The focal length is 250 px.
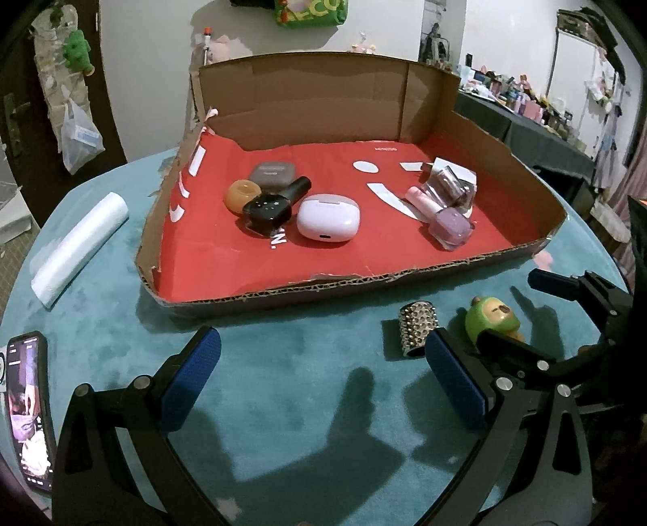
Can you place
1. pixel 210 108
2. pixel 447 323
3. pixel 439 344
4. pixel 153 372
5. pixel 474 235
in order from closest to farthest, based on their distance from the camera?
pixel 439 344
pixel 153 372
pixel 447 323
pixel 474 235
pixel 210 108

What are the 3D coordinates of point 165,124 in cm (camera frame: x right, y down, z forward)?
(-86.8, -75.2, 104.9)

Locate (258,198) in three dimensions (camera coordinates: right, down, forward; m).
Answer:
(-0.055, -0.053, 0.211)

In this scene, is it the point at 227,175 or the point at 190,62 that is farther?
the point at 190,62

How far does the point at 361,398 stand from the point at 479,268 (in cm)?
15.6

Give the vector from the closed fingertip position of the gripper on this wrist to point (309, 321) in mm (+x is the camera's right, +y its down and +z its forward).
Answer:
(-7, 7, 32)

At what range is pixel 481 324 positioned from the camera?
0.135 metres

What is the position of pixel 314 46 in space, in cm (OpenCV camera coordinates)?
(-3.2, -105.9, 91.6)

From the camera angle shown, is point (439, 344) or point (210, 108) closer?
point (439, 344)

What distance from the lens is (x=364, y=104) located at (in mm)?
304

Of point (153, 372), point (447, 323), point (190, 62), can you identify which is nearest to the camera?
point (153, 372)

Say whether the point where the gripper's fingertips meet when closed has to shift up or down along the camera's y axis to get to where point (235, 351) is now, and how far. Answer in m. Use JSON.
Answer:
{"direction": "down", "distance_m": 0.025}

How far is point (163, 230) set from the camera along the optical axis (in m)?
0.138

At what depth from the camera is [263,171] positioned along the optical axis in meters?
0.247

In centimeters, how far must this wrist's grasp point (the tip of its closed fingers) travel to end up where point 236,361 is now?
6.2

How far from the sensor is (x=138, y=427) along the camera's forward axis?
43mm

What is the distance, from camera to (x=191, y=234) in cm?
17.8

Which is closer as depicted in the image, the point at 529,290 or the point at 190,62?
the point at 529,290

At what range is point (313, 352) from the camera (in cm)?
14.9

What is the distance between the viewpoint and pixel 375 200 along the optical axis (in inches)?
9.76

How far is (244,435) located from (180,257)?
0.415 feet

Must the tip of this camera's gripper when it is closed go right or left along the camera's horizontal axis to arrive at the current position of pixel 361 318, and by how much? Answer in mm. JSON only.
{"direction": "right", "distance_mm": 28}

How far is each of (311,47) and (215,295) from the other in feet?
4.332

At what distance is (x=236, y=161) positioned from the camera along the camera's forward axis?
0.282 meters

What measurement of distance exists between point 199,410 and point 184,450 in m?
0.031

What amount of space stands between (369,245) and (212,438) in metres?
0.184

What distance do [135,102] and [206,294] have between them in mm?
1485
